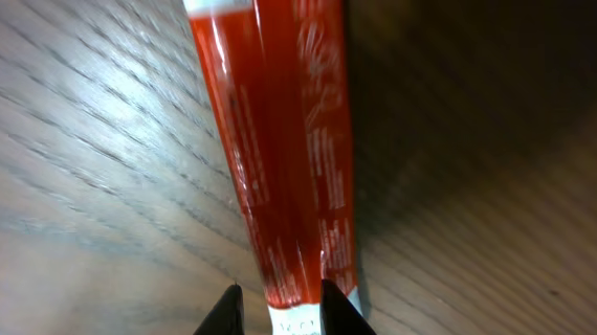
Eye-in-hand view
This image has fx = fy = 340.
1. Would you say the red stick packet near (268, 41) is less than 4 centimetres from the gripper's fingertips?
Nope
